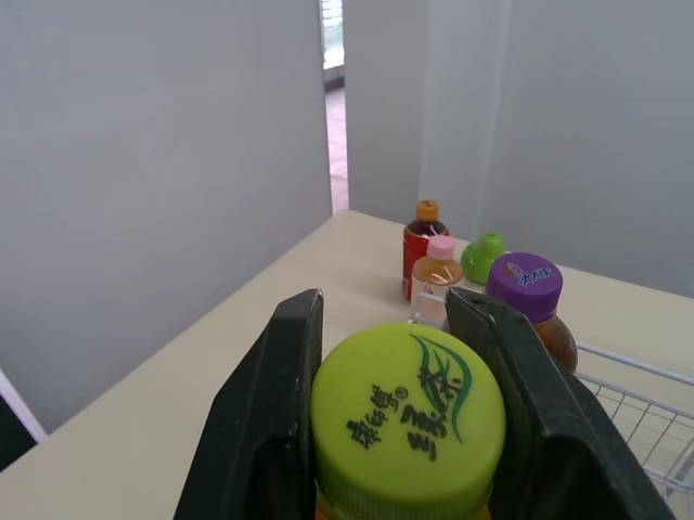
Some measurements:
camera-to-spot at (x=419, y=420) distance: 6cm.
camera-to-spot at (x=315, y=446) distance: 6cm.
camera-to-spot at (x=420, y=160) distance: 92cm.
